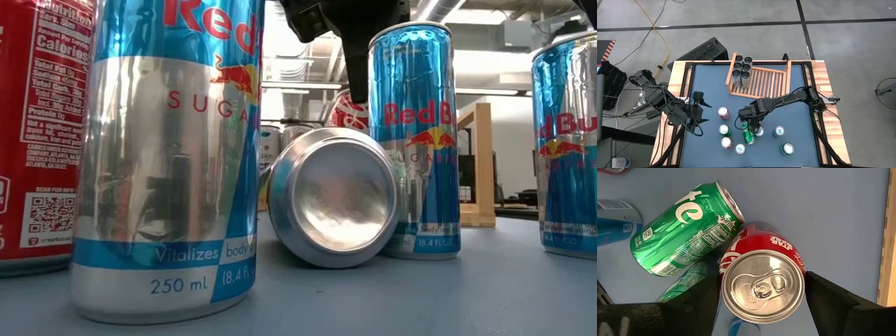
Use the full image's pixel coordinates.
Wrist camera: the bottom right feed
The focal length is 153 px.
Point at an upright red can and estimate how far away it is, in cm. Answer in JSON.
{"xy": [762, 282], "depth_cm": 9.4}
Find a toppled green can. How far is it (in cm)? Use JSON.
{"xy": [683, 229], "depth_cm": 12.9}
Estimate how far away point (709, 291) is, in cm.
7.8
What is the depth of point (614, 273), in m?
0.211
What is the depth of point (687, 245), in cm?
13.3
